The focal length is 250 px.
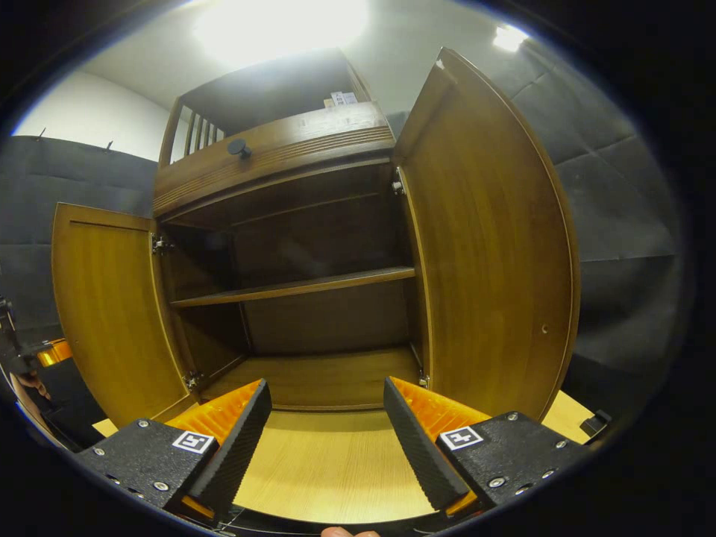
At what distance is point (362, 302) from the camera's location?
73.7 centimetres

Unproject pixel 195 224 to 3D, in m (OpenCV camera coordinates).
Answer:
(-0.463, -0.151, 0.562)

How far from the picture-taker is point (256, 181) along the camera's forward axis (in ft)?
1.295

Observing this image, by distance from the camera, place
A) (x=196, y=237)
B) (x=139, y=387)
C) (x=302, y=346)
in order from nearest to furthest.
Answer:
1. (x=139, y=387)
2. (x=196, y=237)
3. (x=302, y=346)

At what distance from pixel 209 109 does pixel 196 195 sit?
610 mm

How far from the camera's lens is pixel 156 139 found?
1079 millimetres

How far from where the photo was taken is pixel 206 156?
0.403 meters

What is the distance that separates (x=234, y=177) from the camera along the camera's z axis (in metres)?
0.394

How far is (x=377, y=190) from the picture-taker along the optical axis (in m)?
0.631

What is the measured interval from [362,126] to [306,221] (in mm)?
430

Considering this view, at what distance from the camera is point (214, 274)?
65.7 cm

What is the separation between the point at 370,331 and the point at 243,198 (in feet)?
1.869

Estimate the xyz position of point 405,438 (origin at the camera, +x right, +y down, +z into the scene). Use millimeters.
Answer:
(28, 96, 91)

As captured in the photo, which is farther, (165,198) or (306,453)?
(165,198)

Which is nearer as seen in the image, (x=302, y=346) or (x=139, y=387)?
(x=139, y=387)

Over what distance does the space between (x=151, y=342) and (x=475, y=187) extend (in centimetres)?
68.2

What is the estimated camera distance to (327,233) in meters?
0.737
